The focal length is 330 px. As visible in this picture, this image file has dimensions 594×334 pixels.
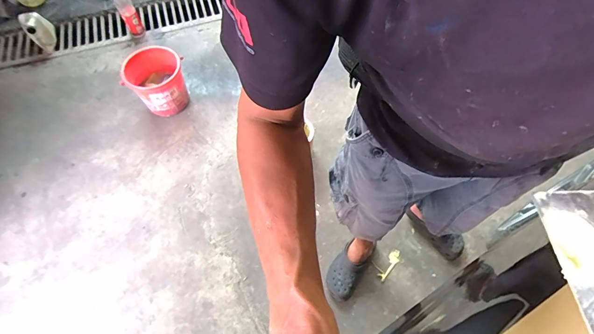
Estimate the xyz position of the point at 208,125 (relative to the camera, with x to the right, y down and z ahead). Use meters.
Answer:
(-0.398, -0.186, 1.505)

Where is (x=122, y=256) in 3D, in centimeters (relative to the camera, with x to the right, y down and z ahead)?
(-64.9, 33.2, 124.2)

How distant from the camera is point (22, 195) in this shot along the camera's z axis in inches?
52.84

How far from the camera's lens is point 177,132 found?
59.16 inches

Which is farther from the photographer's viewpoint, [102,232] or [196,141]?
[196,141]

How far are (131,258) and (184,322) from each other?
31.7 centimetres

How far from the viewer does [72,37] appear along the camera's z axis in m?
1.889

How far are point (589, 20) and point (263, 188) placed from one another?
264mm

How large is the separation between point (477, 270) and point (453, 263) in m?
0.466

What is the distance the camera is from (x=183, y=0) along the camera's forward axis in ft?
6.870

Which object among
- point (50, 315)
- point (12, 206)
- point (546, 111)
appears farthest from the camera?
point (12, 206)

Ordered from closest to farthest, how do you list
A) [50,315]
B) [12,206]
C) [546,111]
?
[546,111], [50,315], [12,206]

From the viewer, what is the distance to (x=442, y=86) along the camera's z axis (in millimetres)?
297

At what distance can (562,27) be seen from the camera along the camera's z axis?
0.202 metres

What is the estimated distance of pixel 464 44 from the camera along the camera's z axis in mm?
245

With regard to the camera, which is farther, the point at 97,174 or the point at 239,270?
the point at 97,174

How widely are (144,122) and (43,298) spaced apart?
77.4 centimetres

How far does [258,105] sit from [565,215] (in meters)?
0.259

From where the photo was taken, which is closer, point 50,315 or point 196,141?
point 50,315

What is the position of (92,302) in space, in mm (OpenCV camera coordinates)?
(-708, 468, 1160)

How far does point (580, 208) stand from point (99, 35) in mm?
2290

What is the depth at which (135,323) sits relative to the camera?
1.132m

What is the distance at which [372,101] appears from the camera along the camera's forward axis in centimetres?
49.0
